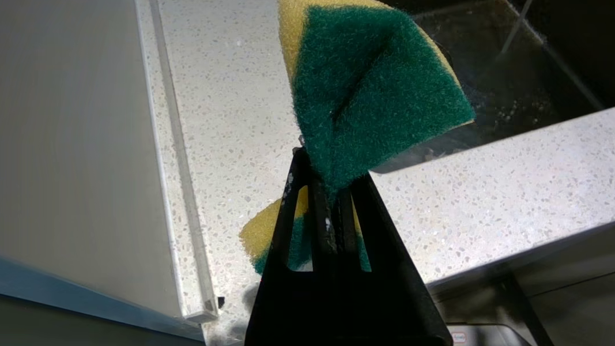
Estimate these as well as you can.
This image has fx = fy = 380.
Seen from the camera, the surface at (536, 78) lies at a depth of 0.69 m.
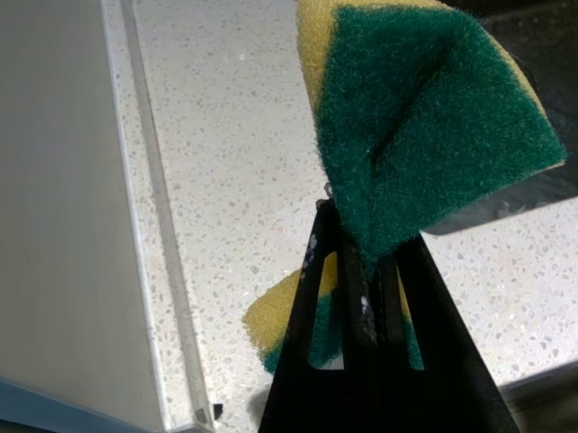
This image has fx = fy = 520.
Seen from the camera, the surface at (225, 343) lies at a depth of 0.31 m.
